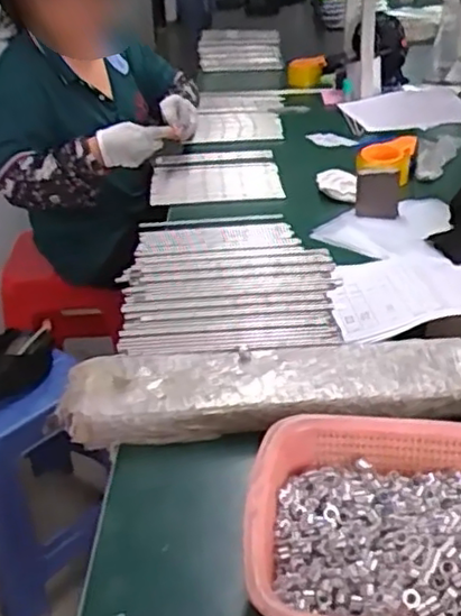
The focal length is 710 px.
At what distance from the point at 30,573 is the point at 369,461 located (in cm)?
90.0

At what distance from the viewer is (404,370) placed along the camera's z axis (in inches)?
29.44

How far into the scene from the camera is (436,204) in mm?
1157

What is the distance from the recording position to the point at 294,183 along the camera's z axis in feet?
4.241

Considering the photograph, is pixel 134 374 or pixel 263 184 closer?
pixel 134 374

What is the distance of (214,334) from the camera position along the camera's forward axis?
2.631 feet

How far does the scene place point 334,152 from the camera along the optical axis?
142.7 centimetres

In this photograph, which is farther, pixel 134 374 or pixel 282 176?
pixel 282 176

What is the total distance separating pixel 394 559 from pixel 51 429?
0.828m

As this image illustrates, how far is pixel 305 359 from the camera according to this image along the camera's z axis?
0.766 metres

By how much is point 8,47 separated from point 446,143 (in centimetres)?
85.7

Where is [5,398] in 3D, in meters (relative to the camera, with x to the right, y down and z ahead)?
(-0.394, 0.159, 1.247)

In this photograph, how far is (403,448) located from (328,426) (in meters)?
0.070

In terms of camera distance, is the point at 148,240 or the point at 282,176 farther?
the point at 282,176

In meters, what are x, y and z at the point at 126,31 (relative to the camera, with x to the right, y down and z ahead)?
(-0.199, -0.526, 1.361)

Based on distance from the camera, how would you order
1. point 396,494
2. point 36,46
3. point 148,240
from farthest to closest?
point 36,46, point 148,240, point 396,494

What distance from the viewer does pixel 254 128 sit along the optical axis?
1522 millimetres

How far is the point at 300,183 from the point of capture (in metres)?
1.291

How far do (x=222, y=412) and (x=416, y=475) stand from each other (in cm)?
19.7

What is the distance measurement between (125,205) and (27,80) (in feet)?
0.996

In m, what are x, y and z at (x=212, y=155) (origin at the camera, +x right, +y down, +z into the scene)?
(-0.036, -0.307, 1.430)

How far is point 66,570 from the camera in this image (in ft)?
4.290

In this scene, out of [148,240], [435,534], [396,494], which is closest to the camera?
[435,534]
